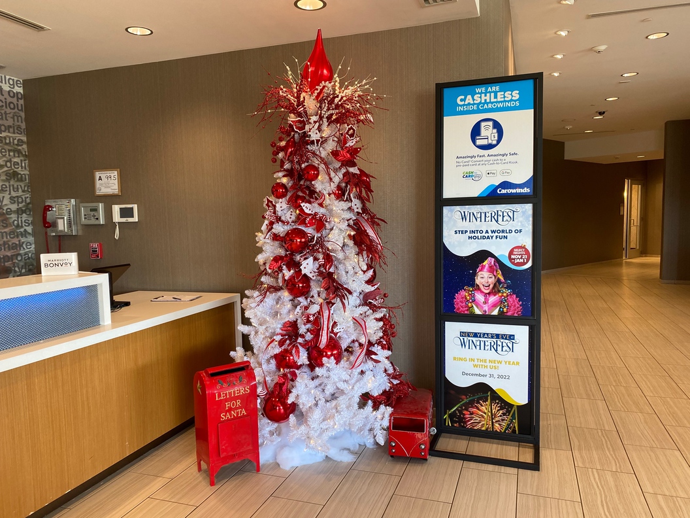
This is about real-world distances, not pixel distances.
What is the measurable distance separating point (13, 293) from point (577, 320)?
634 centimetres

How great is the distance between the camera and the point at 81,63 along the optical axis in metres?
4.05

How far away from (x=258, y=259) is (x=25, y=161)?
302cm

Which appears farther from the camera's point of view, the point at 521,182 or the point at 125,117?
the point at 125,117

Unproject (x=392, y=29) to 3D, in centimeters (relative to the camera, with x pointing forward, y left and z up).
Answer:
(345, -33, 160)

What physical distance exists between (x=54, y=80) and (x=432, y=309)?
3.81m

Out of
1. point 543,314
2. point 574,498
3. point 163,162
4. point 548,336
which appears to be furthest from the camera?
point 543,314

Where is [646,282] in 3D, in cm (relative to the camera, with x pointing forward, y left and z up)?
(1009, -613, -47)

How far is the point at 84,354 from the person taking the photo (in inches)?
103

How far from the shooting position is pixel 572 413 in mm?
3561

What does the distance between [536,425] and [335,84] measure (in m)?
2.35

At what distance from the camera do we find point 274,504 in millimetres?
2500

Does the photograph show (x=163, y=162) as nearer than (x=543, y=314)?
Yes

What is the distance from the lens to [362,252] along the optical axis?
9.71 ft

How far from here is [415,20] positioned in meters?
3.30

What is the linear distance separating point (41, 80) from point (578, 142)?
11.5m

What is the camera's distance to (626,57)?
5789 mm

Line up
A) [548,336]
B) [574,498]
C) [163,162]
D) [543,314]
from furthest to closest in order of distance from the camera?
[543,314], [548,336], [163,162], [574,498]

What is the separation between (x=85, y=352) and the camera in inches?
103

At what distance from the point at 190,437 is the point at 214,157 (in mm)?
2113

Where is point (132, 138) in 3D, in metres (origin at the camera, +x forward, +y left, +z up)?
(4.21, 1.80, 1.02)

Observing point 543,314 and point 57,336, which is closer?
point 57,336

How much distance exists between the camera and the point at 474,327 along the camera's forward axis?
9.96 feet
